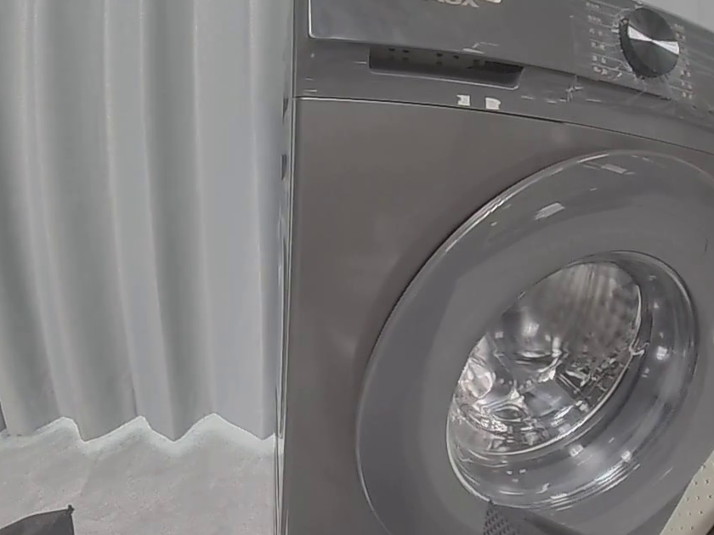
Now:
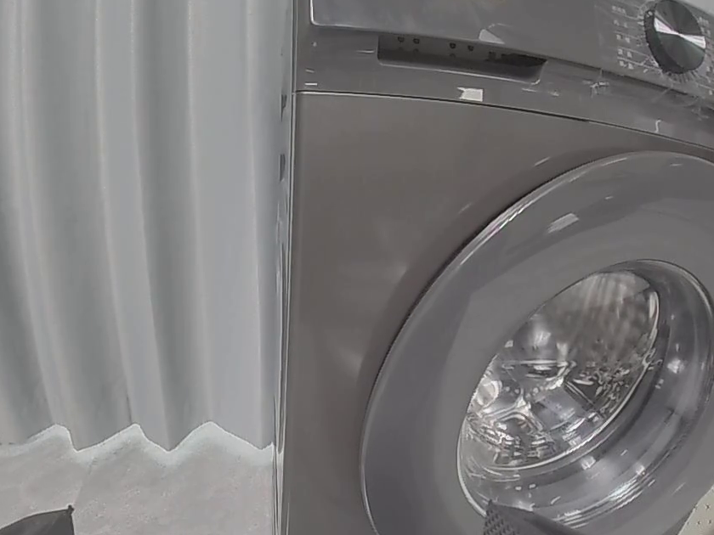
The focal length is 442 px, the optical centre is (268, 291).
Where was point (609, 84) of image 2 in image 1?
[584, 88]
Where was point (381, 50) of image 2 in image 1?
[373, 60]
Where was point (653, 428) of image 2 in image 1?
[638, 415]
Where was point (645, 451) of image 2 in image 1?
[631, 437]
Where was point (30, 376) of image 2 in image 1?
[38, 369]
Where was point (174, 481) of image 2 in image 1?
[178, 471]
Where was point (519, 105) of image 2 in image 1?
[500, 109]
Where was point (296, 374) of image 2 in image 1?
[295, 356]
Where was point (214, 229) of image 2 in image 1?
[218, 226]
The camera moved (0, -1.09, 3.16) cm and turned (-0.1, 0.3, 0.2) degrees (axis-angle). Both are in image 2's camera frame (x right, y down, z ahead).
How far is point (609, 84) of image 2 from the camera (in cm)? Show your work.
Match in image 1: (584, 88)
Lens distortion: too large to triangulate
Depth ≈ 25.4 cm
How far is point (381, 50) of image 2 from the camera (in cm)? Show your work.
Match in image 1: (373, 60)
Lens distortion: too large to triangulate
Depth ≈ 26.1 cm
